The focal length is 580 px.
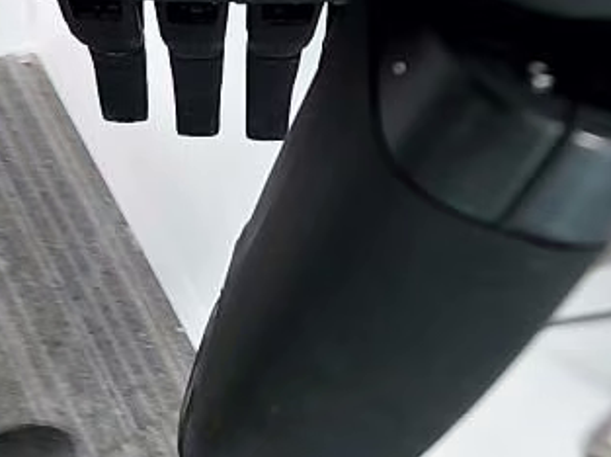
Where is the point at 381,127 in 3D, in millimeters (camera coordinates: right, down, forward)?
(6, -8, 45)

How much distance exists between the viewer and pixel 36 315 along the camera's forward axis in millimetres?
569

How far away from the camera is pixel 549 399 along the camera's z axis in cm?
23.1

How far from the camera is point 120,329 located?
1.968ft

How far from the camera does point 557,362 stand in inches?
8.65

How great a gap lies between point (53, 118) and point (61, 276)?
0.18 m

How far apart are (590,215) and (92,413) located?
0.60m

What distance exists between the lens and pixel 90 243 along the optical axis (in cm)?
60.4

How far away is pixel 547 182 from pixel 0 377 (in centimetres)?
60.8

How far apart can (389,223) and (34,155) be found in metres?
0.63

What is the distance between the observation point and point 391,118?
0.146 ft

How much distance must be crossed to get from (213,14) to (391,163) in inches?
3.17

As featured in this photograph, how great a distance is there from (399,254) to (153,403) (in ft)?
1.97

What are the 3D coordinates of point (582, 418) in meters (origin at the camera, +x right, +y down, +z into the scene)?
(0.095, 0.065, 0.223)

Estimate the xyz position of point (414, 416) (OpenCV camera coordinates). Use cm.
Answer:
(1.1, 2.0, 6.7)

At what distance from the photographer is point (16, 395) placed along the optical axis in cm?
54.9

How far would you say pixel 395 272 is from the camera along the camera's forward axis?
51mm

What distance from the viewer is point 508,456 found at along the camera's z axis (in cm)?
26.8
